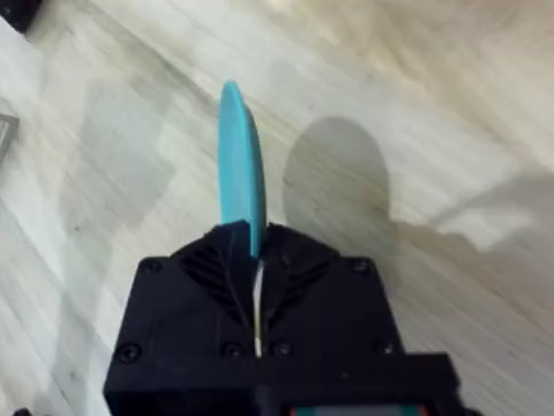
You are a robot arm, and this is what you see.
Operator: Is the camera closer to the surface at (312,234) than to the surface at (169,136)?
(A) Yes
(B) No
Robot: A
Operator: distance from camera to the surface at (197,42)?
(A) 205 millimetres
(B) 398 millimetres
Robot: B
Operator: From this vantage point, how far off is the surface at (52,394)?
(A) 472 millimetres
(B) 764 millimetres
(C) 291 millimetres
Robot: A
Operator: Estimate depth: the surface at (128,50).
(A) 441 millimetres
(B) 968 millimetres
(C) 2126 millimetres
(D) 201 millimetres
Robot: A
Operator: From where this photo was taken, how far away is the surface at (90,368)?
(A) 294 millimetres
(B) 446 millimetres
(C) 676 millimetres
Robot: B
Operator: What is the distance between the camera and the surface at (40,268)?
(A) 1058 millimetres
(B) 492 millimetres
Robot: B
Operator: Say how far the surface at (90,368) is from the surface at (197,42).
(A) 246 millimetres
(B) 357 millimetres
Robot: B
